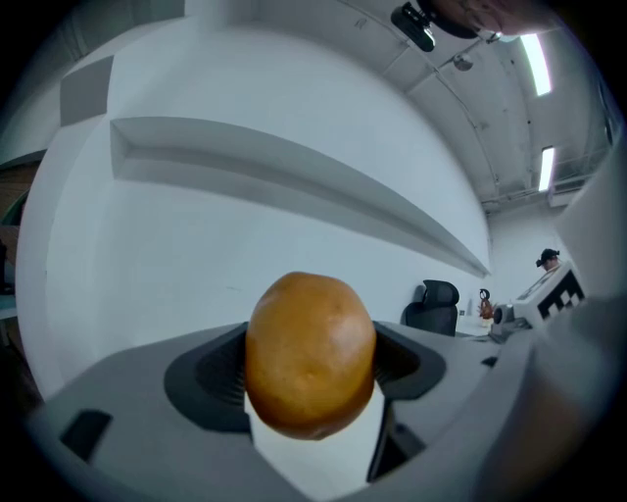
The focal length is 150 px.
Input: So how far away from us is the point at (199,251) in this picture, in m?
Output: 0.379 metres.
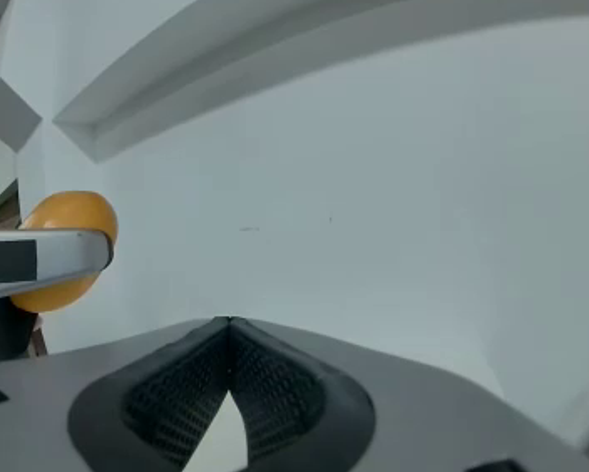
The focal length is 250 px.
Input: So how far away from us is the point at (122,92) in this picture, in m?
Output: 0.529 metres.
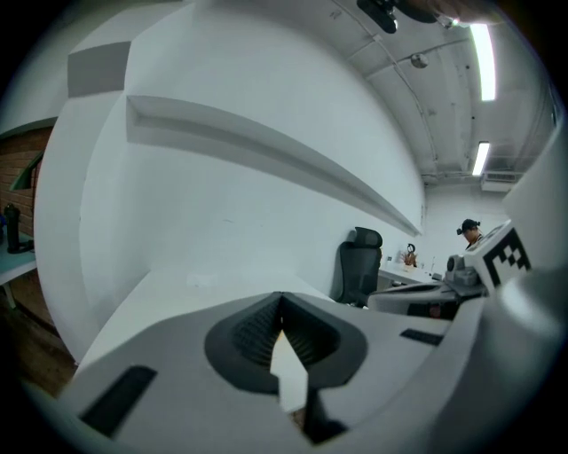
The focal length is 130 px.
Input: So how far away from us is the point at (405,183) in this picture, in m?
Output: 1.544 metres.
